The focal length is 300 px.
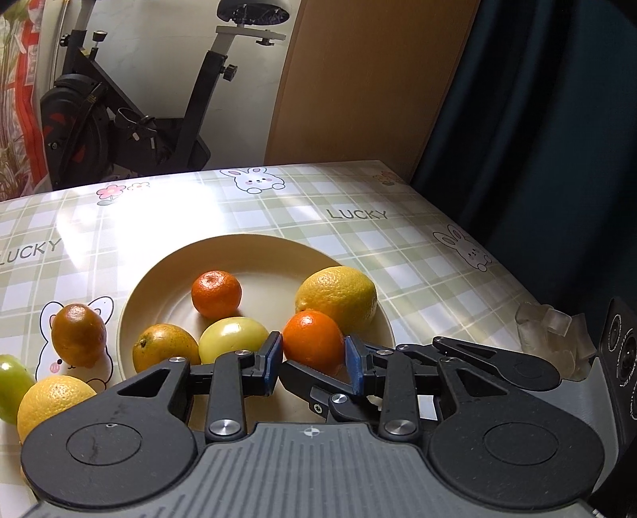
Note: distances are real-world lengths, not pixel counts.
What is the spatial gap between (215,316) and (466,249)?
0.349m

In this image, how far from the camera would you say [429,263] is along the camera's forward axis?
13.36 inches

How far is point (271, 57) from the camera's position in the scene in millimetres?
937

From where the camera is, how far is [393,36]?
396 mm

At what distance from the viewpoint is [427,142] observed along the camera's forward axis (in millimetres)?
540

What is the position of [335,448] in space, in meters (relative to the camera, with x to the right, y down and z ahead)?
(0.005, 0.037, 0.054)

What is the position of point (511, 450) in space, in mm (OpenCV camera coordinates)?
(43, 39, 44)

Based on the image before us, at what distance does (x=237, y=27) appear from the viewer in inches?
23.72

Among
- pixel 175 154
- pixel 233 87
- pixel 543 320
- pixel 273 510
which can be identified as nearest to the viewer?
pixel 273 510

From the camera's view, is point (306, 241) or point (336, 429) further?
point (306, 241)

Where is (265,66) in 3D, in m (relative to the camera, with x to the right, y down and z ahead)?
(-0.180, -0.791, 0.960)

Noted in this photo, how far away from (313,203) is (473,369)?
32.0 cm

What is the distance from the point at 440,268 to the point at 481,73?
0.402m

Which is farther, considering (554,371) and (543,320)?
(543,320)

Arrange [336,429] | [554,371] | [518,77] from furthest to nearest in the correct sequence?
1. [518,77]
2. [554,371]
3. [336,429]

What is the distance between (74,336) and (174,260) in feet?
0.334

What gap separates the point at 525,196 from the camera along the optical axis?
367 millimetres

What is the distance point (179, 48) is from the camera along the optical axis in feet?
2.776

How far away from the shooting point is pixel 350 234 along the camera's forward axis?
1.121 ft

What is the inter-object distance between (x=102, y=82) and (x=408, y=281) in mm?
1078

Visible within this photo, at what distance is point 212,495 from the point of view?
0.129ft

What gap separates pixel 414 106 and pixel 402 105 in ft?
0.080

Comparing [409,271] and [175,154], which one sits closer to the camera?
[409,271]
